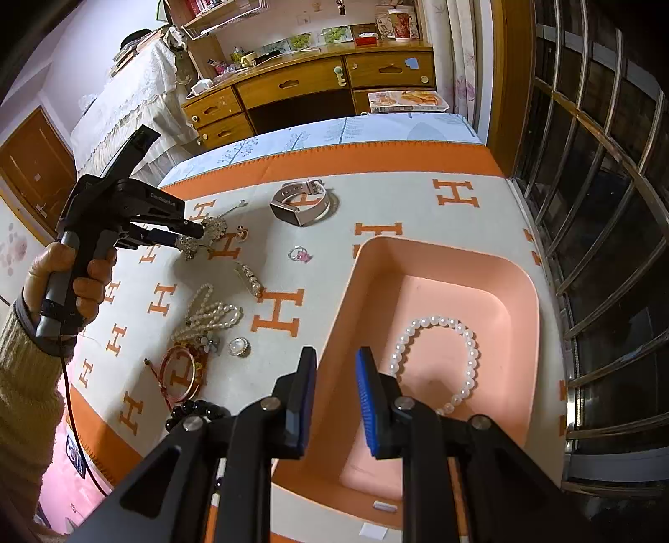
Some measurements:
1. Can you tell me whether the spot at column 386, row 295 or the spot at column 399, row 438 is closer to the camera? Return JSON.
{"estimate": "spot at column 399, row 438"}
2. Distance of the spot at column 543, row 237 from the lens? Answer in cm. Return JSON.
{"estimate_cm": 55.1}
3. What distance is the spot at column 390, row 417 from the camera at? Answer in cm. Return JSON.
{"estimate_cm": 7.5}
4. Quick one: depth of the spot at column 368, row 468? Answer in cm. Return JSON.
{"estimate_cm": 14.1}
5. Quick one: the spot at column 143, row 179 nearer the lens than the spot at column 258, row 270? Return JSON.
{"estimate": false}
